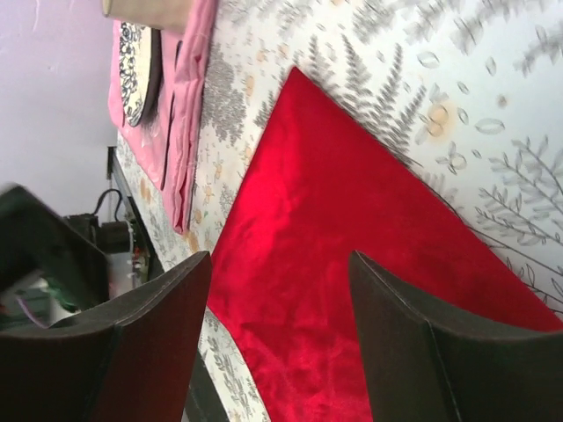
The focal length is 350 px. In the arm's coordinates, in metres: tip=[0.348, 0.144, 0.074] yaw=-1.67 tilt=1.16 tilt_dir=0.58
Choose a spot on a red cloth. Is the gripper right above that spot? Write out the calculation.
Red cloth: pixel (325, 193)
Where the gripper would land: (381, 245)
Offset right in the image ≈ -0.043 m
Offset up in the image ≈ 0.028 m
Image right, in the arm's axes = (cos(yaw), sin(yaw)) = (cos(-1.67), sin(-1.67)) = (-0.099, -0.995)
Image up, in the arm's axes = (-sin(yaw), cos(yaw)) = (0.995, -0.099)
Move = offset right × image right + offset up × image up = -0.043 × (-0.099, -0.995) + 0.028 × (0.995, -0.099) = (0.032, 0.040) m
New position = tip + move = (0.348, 0.144) + (0.032, 0.040) = (0.380, 0.184) m
Distance to move = √(0.032² + 0.040²) = 0.051 m
Lined up (within 0.02 m)? 0.051 ≥ 0.02, so no
